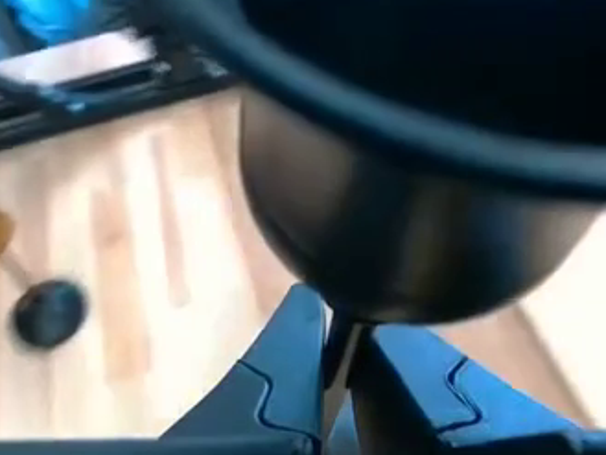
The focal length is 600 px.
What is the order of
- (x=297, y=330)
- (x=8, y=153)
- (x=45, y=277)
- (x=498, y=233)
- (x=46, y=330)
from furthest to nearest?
(x=8, y=153)
(x=45, y=277)
(x=46, y=330)
(x=297, y=330)
(x=498, y=233)

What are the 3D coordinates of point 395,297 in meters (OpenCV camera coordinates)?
(0.011, 0.008, 0.070)

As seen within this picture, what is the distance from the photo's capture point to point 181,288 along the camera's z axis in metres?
0.536

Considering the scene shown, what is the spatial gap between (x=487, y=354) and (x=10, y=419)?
1.248 feet

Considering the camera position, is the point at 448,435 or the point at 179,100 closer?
the point at 448,435

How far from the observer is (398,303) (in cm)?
7.1

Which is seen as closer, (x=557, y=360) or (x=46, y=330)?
(x=557, y=360)

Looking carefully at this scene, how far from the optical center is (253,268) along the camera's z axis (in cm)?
54.2

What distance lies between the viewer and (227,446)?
35mm

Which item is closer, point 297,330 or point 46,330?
point 297,330

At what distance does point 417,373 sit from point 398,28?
49mm

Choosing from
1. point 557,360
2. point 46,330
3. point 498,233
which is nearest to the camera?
point 498,233

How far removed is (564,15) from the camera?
83 mm

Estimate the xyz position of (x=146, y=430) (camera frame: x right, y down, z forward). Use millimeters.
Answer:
(-120, 155, 457)

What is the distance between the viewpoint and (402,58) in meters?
0.089

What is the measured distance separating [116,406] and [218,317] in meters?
0.107

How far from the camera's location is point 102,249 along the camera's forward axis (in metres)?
0.572

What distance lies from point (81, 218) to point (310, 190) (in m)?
0.581

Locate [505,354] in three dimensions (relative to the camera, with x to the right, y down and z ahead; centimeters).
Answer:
(15.7, 9.8, 47.0)

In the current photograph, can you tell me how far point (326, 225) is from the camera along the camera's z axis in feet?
0.217

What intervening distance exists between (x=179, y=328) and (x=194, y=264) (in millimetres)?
67

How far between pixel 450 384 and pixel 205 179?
0.565 m

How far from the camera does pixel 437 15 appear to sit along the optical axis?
8.7 cm
